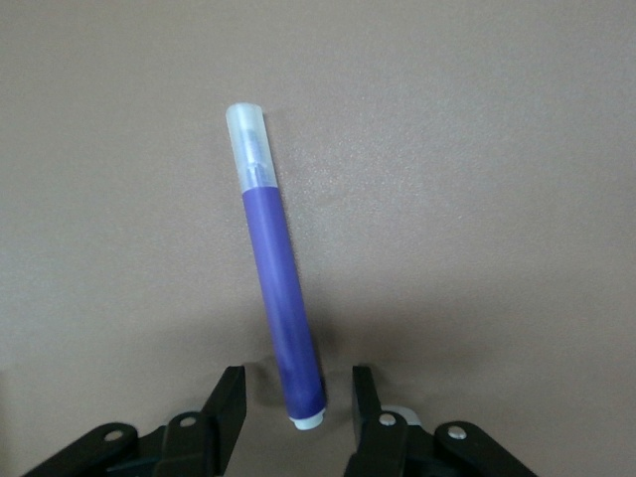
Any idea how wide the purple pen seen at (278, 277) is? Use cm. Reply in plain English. The purple pen seen at (278, 277) has a width of 1.5 centimeters.
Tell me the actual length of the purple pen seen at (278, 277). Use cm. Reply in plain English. At full length, the purple pen seen at (278, 277) measures close to 12.6 centimeters.
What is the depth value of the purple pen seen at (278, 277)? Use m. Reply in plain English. The camera sees the purple pen seen at (278, 277) at a depth of 0.145 meters.
